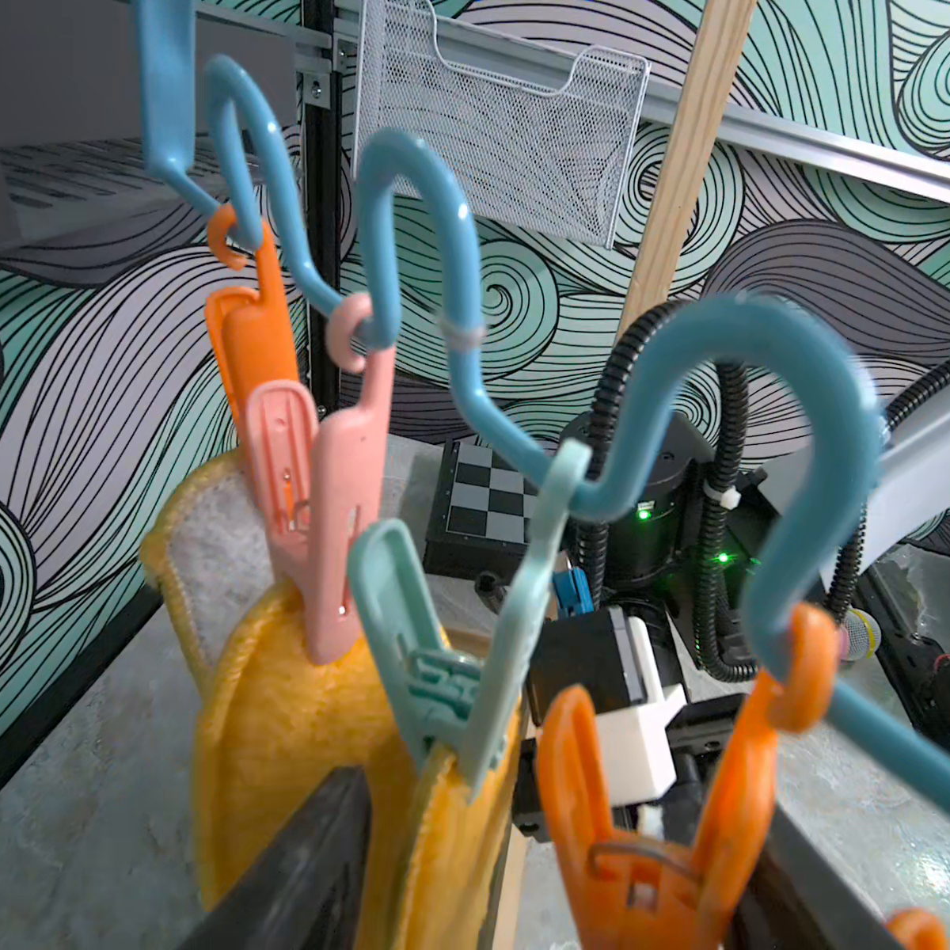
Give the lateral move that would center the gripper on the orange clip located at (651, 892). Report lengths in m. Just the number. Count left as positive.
-0.017
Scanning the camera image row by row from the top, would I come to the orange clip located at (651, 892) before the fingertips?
no
